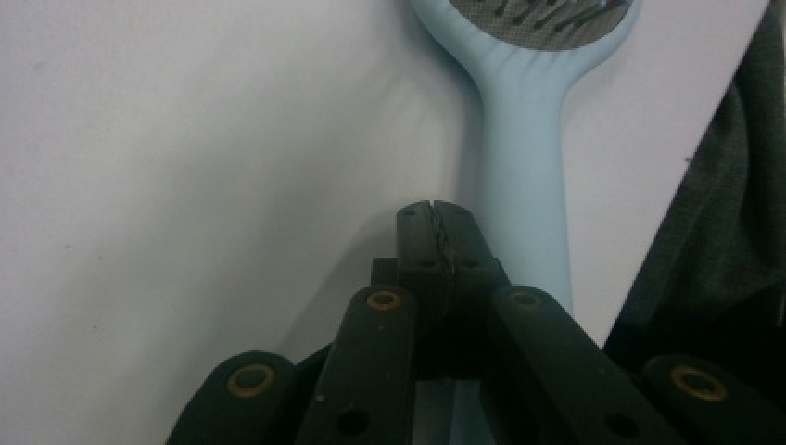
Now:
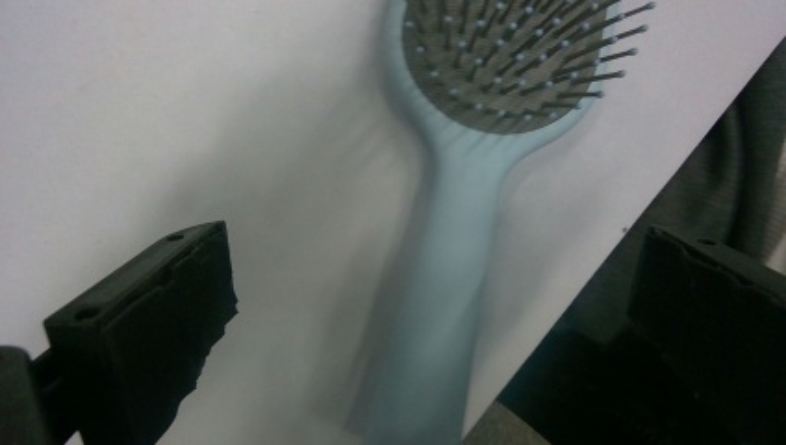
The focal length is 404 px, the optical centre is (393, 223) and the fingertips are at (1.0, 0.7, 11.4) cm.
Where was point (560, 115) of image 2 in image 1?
[616, 23]
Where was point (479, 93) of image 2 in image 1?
[524, 5]
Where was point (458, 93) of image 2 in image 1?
[502, 7]
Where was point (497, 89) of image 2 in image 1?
[543, 2]
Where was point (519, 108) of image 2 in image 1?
[574, 14]
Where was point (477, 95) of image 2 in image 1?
[523, 7]
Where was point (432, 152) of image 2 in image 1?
[478, 87]
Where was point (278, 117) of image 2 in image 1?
[290, 78]
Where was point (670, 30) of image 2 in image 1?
out of view
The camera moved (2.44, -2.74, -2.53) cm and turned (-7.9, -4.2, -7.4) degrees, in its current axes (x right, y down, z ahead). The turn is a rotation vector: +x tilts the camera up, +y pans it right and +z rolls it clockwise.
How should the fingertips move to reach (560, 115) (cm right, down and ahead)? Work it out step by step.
In image 1: (616, 23)
Lens distortion: small
Without the rotation = (616, 23) rotated by (7.9, 4.2, 7.4) degrees = (708, -26)
Shift in x = 708 − 560 = 148 px
Pixels from centre = 708 − 393 = 315 px
Depth = (focal length × move right − pixels from centre × move ahead) ÷ shift = (404 × 2.44 − 315 × (-2.53)) ÷ 148 = (985.76 − (-796.95)) ÷ 148 = 1782.71 ÷ 148 = 12.0 cm
Right of the camera = (x − centre x) × depth ÷ focal length = (560 − 393) × 12.0 ÷ 404 = 5.0 cm
Down from the camera = (y − centre y) × depth ÷ focal length = (115 − 223) × 12.0 ÷ 404 = -3.2 cm
From the fingertips = (right, down, depth) − fingertips = (5.0, -3.2, 12.0) − (1.0, 0.7, 11.4) = (4.0, -3.9, 0.6) cm
Between the fingers? no
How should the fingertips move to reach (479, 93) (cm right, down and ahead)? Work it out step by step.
In image 1: (524, 5)
Lens distortion: small
Without the rotation = (524, 5) rotated by (7.9, 4.2, 7.4) degrees = (606, -58)
Shift in y = -58 − 93 = -151 px
Pixels from centre = -58 − 223 = -281 px
Depth = (focal length × move down − pixels from centre × move ahead) ÷ shift = (404 × (-2.74) − (-281) × (-2.53)) ÷ (-151) = (-1106.96 − 710.93) ÷ (-151) = -1817.89 ÷ (-151) = 12.0 cm
Right of the camera = (x − centre x) × depth ÷ focal length = (479 − 393) × 12.0 ÷ 404 = 2.6 cm
Down from the camera = (y − centre y) × depth ÷ focal length = (93 − 223) × 12.0 ÷ 404 = -3.9 cm
From the fingertips = (right, down, depth) − fingertips = (2.6, -3.9, 12.0) − (1.0, 0.7, 11.4) = (1.6, -4.6, 0.6) cm
Between the fingers? no
